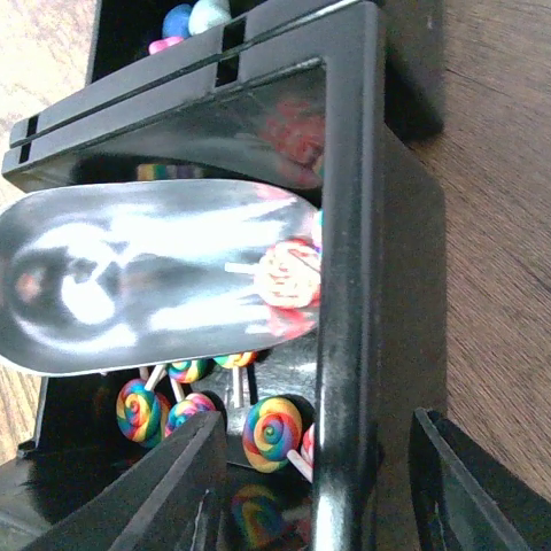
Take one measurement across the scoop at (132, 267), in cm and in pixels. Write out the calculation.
Real size ≈ 5.6 cm
Edge pixels: (127, 184), (140, 365)
Apparent size = sqrt((140 - 127)^2 + (365 - 184)^2) = 181 px
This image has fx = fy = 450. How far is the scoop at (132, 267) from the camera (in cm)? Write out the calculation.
Depth = focal length * real size / apparent size = 450 * 5.6 / 181 = 13.9 cm
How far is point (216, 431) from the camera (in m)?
0.09
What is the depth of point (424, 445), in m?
0.09
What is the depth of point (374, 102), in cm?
7.9
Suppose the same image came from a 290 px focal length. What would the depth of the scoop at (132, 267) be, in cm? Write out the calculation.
Depth = focal length * real size / apparent size = 290 * 5.6 / 181 = 9.0 cm
